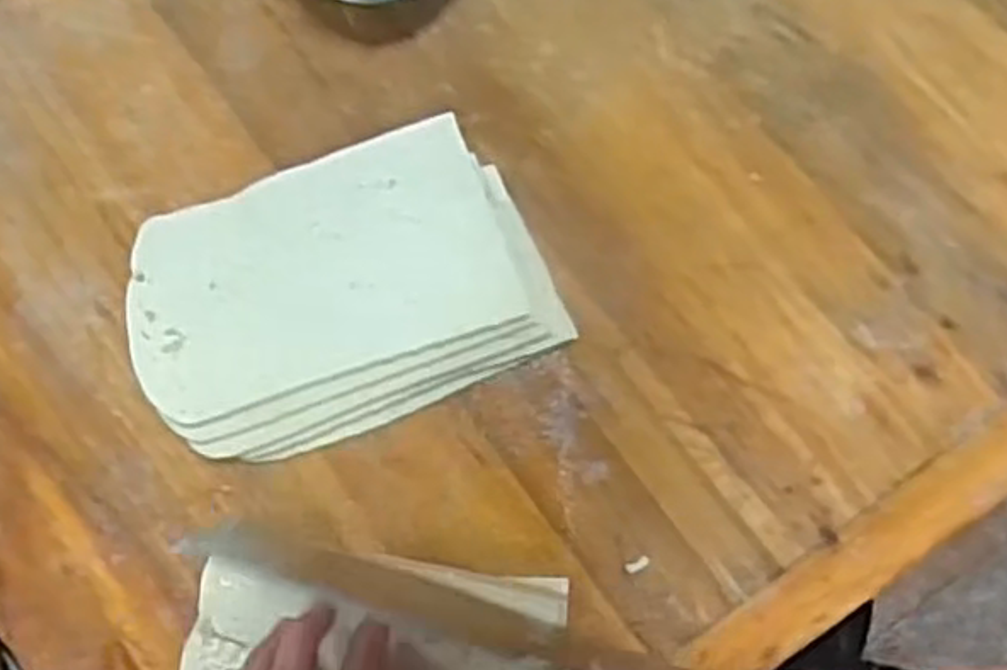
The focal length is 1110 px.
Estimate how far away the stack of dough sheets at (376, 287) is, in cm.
45.8
